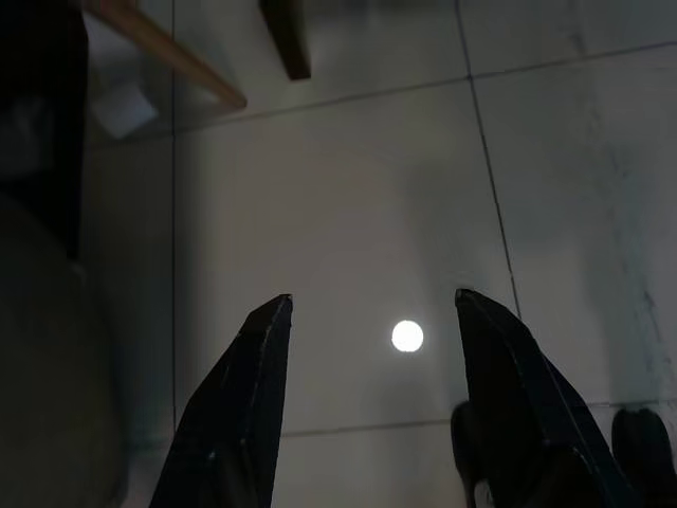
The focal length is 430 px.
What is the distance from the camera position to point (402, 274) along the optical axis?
2.207 ft

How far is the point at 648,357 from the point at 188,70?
2.565ft

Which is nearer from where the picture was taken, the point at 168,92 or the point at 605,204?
the point at 605,204

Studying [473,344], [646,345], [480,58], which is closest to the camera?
[473,344]

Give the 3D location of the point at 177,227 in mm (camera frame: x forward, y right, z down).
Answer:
(791, -304, -41)

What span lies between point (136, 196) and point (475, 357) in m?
0.842

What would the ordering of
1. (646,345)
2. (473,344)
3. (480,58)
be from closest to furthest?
(473,344) < (646,345) < (480,58)

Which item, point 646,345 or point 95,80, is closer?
point 646,345

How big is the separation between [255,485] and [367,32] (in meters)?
0.864

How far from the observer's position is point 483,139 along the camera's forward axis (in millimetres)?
706

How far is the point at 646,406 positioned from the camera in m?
0.574

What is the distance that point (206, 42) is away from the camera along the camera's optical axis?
0.854 metres

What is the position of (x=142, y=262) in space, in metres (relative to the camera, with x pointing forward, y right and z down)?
(0.788, -0.367, 0.025)

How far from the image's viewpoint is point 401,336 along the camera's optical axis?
2.153ft

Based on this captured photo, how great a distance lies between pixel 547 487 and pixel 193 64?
27.83 inches

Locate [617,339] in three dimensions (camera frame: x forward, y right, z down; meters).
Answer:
(0.597, 0.385, 0.126)

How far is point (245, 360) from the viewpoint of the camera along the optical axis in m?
0.081

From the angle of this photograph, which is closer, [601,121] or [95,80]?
[601,121]

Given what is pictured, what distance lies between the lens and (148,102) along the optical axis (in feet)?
2.627

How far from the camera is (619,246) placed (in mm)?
628

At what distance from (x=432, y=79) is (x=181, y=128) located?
18.78 inches

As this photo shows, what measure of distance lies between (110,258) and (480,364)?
847mm

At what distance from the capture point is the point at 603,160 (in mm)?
664
